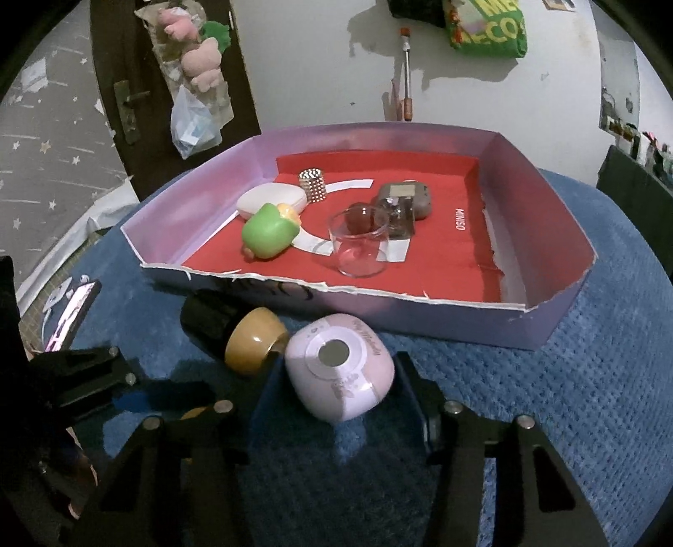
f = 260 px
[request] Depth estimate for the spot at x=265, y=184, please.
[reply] 0.261m
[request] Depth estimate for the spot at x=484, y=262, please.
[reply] 0.161m
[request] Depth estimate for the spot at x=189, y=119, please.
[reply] 0.667m
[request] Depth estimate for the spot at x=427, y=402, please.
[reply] 0.082m
